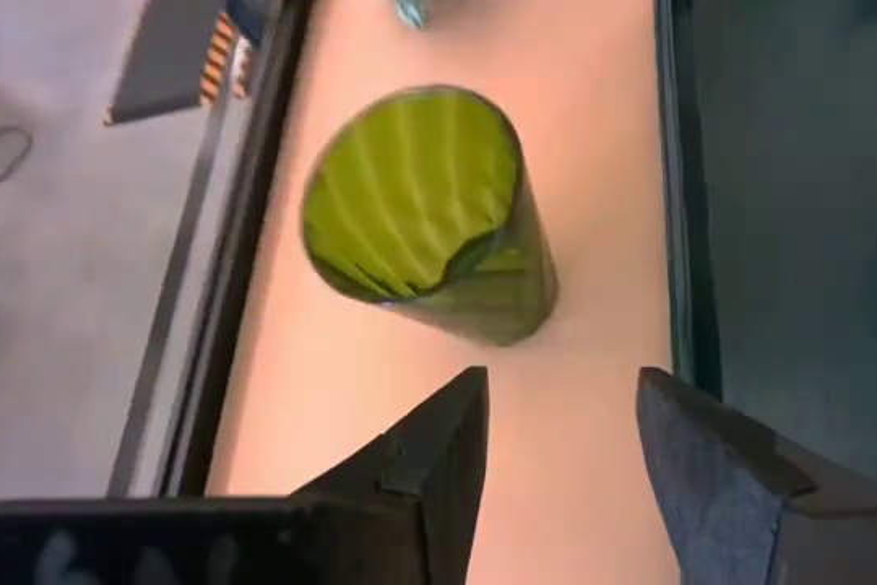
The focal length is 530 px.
Input: What's the along-axis gap between the gripper tips and the point at pixel (x=756, y=194) (centimeters)?
Output: Approximately 21.2 centimeters.
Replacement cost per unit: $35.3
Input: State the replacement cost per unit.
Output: $35.3
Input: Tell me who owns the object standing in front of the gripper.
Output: Can't tell from the photo.
Input: What three-part shift, in the hand's frame, reaches the olive-green cup at pixel (x=426, y=212) (centimeters)?
Output: Approximately 5.6 centimeters left, 0.6 centimeters up and 16.4 centimeters forward.
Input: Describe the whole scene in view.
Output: A green, tapered, cup-like object with a ribbed interior is on a pale pinkish-orange surface with dark edges, and two dark gripper fingers reach in from the bottom. A grey floor is visible on the left, with an orange-and-black striped strip near the top, and a dark greenish area lies on the right. A small bit of a teal object shows at the top edge.
